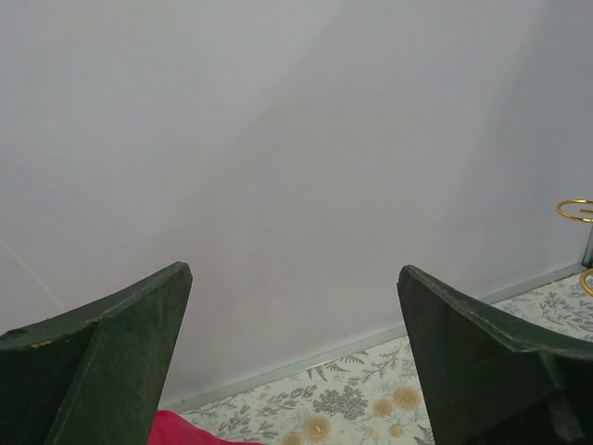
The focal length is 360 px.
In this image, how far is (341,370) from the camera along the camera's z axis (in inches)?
24.56

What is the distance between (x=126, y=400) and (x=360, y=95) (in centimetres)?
46.4

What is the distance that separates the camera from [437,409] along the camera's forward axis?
10.8 cm

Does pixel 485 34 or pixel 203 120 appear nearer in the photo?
pixel 203 120

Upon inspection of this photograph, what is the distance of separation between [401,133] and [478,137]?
0.139 m

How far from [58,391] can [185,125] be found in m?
0.411

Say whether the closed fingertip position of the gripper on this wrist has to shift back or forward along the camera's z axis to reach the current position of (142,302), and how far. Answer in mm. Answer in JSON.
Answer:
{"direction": "back", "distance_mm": 44}

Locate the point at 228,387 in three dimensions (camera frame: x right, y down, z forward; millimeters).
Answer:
(-125, 284, 635)

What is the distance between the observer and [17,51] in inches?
14.34

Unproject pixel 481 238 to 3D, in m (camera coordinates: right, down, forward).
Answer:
(0.337, 0.020, 0.660)

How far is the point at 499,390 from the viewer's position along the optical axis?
75 millimetres

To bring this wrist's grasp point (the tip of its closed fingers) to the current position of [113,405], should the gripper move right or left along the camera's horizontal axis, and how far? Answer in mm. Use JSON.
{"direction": "left", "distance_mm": 43}

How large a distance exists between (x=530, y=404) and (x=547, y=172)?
0.706 metres

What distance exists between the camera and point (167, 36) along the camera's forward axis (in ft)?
1.292

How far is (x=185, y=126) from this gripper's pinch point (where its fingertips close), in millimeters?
350

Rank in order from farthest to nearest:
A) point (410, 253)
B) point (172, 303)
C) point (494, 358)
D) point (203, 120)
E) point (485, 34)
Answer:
point (410, 253)
point (485, 34)
point (203, 120)
point (172, 303)
point (494, 358)

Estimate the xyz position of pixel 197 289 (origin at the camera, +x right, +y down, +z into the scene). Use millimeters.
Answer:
(-152, 94, 543)

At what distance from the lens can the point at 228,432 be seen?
56.0cm

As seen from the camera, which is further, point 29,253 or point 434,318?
point 29,253

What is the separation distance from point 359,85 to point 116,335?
45.9 centimetres

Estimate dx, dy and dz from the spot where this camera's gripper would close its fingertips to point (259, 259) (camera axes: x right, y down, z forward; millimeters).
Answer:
(-55, 29, 400)

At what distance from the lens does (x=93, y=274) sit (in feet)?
1.598

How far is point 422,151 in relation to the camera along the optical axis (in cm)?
54.4

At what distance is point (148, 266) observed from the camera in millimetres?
504

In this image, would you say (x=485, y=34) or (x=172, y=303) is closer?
(x=172, y=303)

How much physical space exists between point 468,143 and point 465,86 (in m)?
0.087

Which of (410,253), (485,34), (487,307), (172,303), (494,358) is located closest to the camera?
(494,358)
